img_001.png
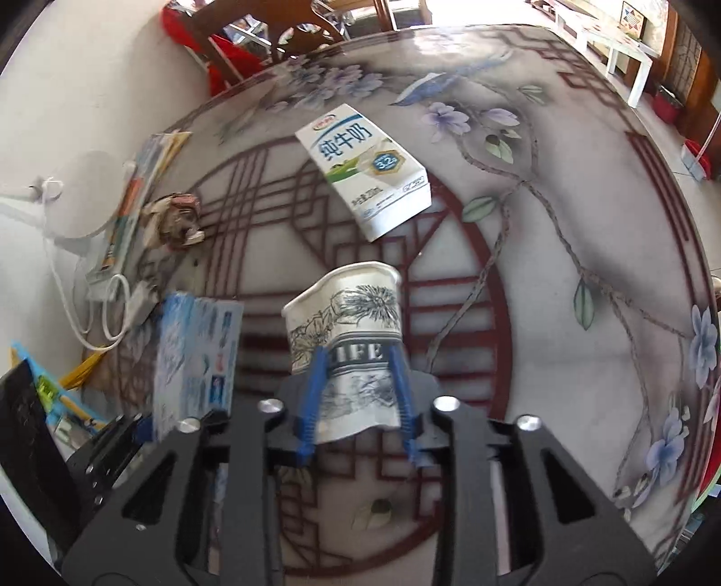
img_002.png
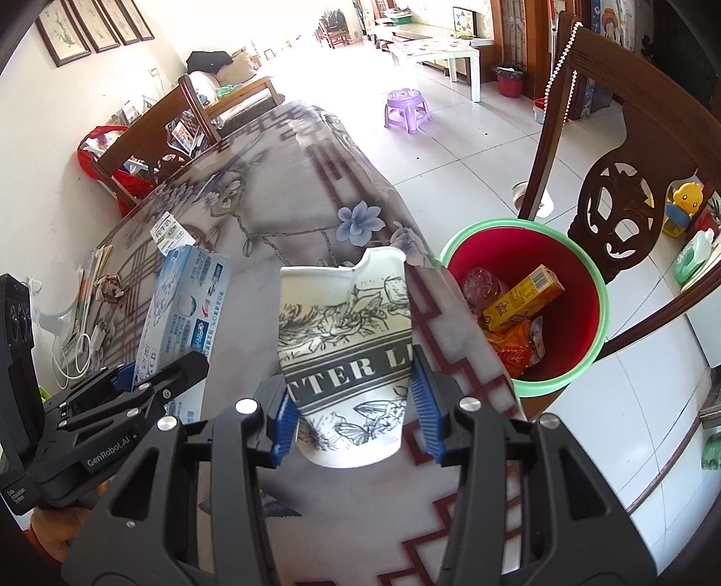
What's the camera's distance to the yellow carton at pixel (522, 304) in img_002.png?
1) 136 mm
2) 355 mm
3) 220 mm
2
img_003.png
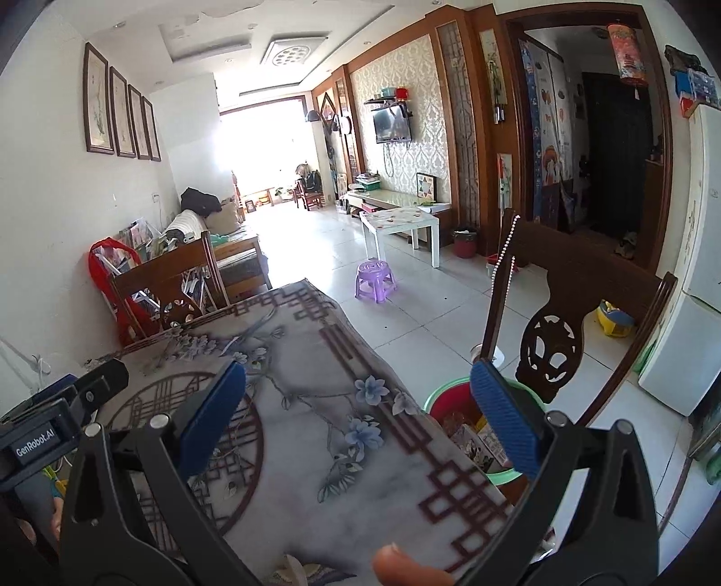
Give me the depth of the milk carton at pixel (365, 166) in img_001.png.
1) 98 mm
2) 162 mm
2
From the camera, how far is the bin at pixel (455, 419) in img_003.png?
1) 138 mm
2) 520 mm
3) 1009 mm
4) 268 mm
2
